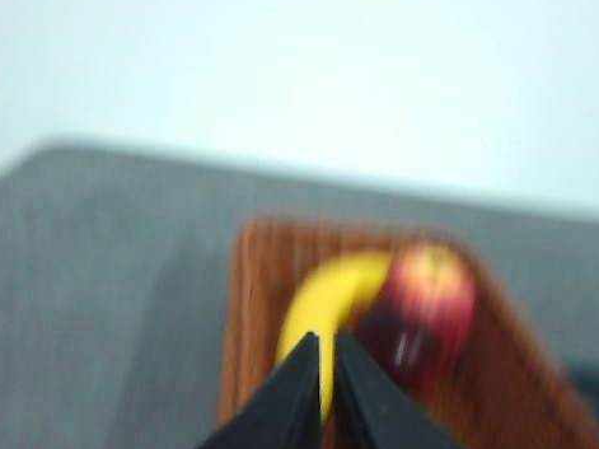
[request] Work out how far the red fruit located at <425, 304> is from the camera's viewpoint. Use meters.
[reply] Around 0.38 meters.
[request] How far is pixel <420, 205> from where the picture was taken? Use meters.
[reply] Around 0.75 meters.
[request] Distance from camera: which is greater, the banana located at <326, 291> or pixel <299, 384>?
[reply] The banana located at <326, 291> sits farther back.
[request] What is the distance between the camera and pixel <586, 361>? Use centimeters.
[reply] Around 47 centimeters.
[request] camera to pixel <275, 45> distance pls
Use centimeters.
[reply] It's about 70 centimeters away.
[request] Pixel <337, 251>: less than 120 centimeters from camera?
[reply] yes
